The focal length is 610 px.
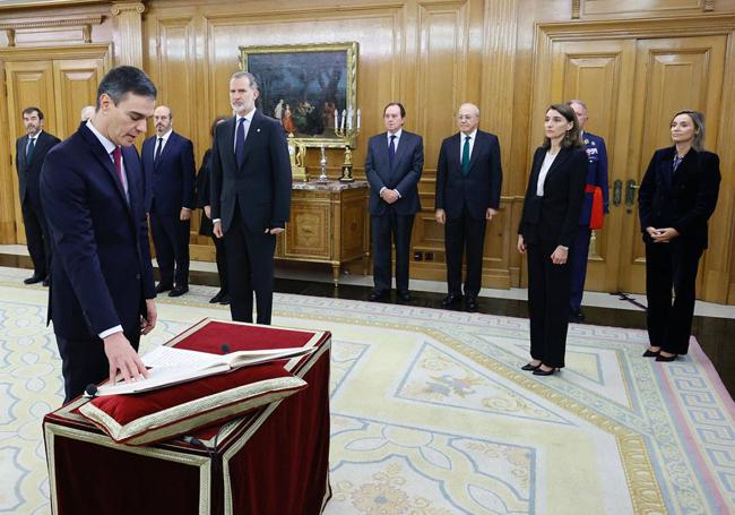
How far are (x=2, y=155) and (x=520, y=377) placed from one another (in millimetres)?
7520

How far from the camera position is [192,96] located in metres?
7.06

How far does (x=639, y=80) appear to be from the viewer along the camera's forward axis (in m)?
5.64

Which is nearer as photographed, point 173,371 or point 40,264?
point 173,371

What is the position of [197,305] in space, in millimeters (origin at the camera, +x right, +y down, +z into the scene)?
(-1493, 417, 5371)

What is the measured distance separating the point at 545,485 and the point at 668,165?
2.37m

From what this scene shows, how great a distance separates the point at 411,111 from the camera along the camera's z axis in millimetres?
6293

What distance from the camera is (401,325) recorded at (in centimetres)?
478

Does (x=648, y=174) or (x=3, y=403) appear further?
(x=648, y=174)

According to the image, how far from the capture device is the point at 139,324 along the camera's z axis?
214 cm

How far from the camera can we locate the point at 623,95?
5680 mm

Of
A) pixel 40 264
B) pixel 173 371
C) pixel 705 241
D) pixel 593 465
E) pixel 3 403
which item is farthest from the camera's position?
pixel 40 264

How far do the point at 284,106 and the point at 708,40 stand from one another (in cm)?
414

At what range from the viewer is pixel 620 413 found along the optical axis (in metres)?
3.28

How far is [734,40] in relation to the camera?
17.5 feet

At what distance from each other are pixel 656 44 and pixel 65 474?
19.1 ft

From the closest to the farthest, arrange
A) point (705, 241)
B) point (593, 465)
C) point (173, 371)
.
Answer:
point (173, 371)
point (593, 465)
point (705, 241)

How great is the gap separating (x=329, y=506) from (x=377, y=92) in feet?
15.9

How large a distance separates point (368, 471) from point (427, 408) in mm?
746

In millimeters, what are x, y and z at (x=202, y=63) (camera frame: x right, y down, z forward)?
(-1872, -2200, 6965)

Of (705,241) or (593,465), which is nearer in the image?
(593,465)

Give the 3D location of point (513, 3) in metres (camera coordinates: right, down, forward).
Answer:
(1.38, -2.39, 5.77)

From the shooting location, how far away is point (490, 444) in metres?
2.92
